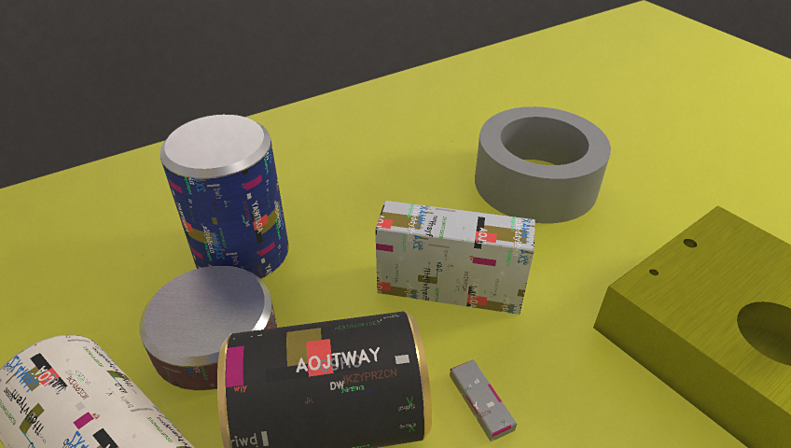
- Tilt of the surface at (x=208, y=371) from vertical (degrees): 0 degrees
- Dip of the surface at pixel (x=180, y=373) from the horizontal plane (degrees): 90 degrees
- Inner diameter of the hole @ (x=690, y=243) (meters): 0.009 meters
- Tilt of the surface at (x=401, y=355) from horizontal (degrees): 17 degrees
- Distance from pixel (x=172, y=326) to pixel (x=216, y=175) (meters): 0.100 meters
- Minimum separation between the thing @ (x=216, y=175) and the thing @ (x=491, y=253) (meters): 0.078 meters
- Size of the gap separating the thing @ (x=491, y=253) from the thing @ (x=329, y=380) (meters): 0.054 meters
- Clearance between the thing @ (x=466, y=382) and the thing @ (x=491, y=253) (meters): 0.051 meters
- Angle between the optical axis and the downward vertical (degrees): 48 degrees
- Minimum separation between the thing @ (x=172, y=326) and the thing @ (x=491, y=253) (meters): 0.077 meters
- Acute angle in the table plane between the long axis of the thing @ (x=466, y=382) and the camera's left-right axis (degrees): 65 degrees
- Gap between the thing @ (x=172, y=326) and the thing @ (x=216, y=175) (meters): 0.005 meters
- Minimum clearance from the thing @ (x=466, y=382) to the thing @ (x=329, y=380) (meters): 0.025 meters
